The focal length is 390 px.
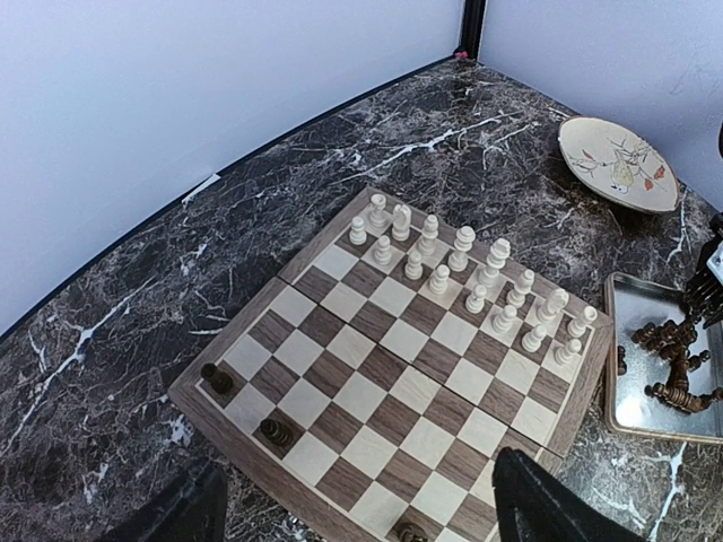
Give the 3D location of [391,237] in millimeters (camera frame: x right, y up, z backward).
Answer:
(37, 33, -366)

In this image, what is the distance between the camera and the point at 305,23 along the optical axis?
0.436 metres

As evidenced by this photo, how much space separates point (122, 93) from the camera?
0.335 meters

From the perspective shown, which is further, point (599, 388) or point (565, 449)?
point (599, 388)

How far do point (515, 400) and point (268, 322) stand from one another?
0.211 m

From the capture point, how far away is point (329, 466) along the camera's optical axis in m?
0.253

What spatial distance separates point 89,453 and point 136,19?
425 millimetres

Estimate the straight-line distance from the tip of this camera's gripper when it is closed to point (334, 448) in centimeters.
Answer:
18.4

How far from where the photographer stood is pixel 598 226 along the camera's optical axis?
15.62 inches

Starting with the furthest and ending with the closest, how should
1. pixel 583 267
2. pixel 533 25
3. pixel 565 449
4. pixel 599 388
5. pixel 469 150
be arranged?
pixel 533 25 > pixel 469 150 > pixel 583 267 > pixel 599 388 > pixel 565 449

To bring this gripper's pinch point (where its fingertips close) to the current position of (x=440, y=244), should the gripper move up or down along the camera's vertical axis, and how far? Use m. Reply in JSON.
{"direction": "up", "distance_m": 0.080}

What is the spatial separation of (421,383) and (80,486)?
12.72 inches

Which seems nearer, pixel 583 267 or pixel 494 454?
pixel 494 454

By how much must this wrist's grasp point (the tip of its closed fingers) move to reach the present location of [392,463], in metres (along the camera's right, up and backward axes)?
(0.026, -0.082, -0.160)

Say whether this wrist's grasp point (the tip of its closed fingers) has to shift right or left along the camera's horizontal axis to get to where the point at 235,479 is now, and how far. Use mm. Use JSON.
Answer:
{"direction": "left", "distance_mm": 95}

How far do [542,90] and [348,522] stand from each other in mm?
752

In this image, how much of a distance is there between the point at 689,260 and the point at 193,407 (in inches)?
22.65

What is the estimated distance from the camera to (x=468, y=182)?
1.447ft

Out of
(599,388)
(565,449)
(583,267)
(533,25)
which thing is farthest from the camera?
(533,25)

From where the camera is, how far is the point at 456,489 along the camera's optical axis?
23.8 cm

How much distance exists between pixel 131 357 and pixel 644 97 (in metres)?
0.809

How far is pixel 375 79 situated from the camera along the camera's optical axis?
0.590 metres

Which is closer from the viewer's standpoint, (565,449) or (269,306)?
(565,449)

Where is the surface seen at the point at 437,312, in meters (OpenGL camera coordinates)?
(0.072, -0.033, -0.319)

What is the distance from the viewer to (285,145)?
49.5cm

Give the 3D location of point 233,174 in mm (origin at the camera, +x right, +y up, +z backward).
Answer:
(-150, 124, -467)

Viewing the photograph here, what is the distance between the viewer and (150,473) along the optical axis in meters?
0.270
